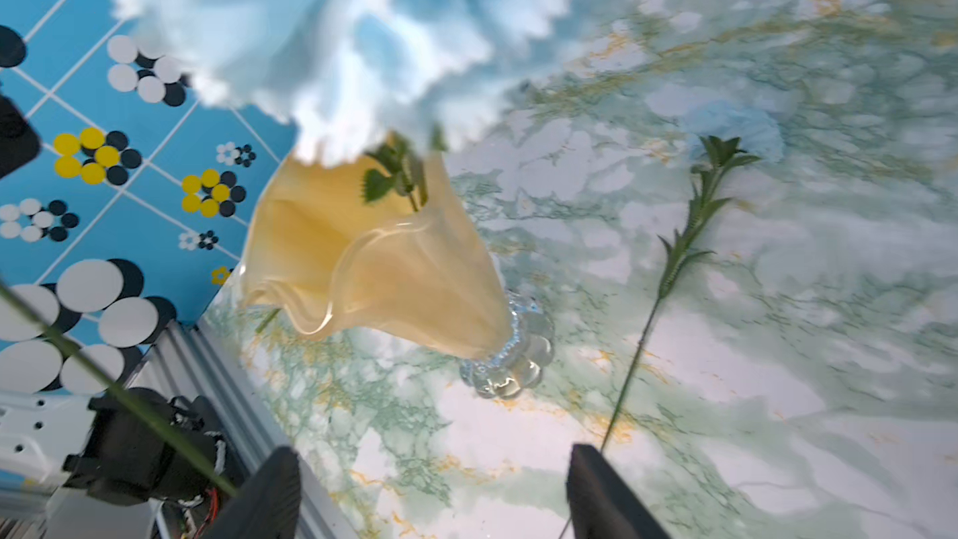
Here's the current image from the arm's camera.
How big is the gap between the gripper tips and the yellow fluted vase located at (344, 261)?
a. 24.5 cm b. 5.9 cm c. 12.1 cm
c
